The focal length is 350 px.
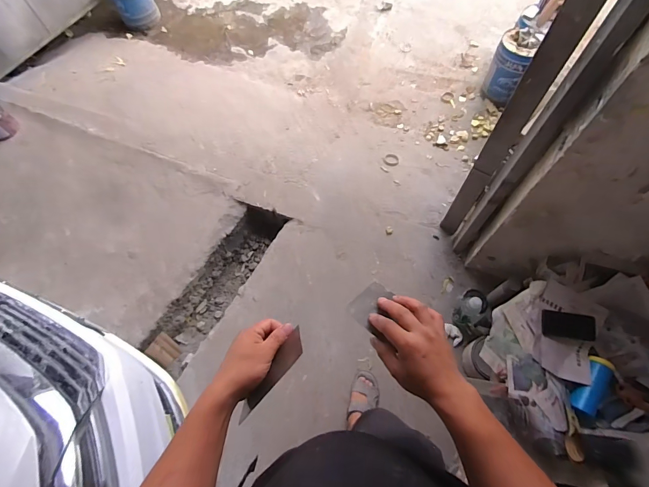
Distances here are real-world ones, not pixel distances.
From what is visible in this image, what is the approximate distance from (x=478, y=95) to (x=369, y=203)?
4.043 feet

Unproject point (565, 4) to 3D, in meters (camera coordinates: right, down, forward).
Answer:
(0.529, -0.524, 0.741)

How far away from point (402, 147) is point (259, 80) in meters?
1.075

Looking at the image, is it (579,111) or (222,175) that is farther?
(222,175)

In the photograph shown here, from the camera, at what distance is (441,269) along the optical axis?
155.9 cm

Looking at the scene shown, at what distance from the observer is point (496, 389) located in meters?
1.036

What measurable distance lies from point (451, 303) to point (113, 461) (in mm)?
1256

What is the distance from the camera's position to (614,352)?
1.053 m

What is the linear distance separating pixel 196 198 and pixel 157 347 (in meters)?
0.712

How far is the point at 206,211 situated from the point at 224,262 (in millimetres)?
266

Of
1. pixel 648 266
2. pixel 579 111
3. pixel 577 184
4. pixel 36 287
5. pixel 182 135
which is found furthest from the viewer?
pixel 182 135

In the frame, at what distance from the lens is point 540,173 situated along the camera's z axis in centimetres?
94.3

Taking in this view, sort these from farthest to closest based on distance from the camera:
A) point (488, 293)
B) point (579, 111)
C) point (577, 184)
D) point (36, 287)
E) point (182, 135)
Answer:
point (182, 135) > point (36, 287) > point (488, 293) > point (577, 184) > point (579, 111)

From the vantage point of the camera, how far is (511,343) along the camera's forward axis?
1050mm

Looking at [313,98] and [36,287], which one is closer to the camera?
[36,287]

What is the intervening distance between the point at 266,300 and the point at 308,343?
0.881 ft

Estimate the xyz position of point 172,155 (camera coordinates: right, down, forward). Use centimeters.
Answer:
(-79.0, -46.3, 184.1)

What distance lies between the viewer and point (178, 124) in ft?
6.432

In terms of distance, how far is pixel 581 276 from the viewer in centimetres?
110.0

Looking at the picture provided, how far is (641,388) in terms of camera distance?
1.018 metres

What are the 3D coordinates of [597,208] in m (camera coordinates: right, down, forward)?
(0.756, -0.097, 0.940)

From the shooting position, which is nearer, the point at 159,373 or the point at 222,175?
the point at 159,373

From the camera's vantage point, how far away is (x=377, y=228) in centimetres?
165.1
